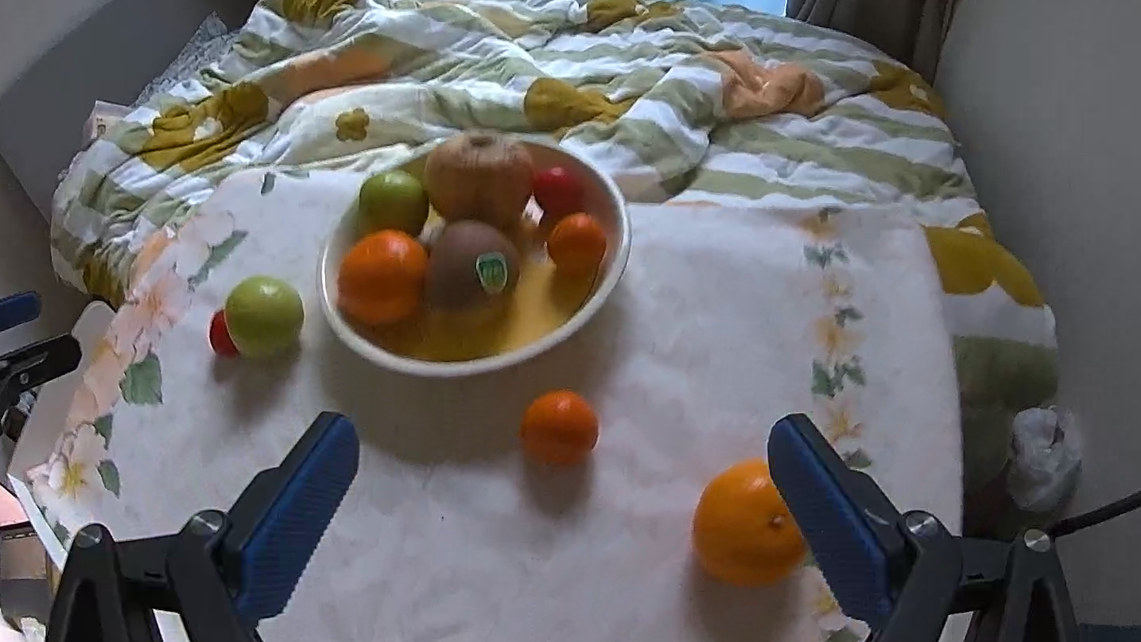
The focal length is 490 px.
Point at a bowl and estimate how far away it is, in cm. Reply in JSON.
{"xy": [605, 205], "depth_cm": 31.4}
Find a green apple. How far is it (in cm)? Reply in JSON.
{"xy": [265, 309], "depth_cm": 26.0}
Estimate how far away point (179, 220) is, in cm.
69.6
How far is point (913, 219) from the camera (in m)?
0.306
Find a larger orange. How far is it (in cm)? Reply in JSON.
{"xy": [747, 538], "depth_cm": 16.7}
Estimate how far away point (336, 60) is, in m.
0.829
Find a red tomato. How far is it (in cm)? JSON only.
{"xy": [556, 191], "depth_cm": 32.2}
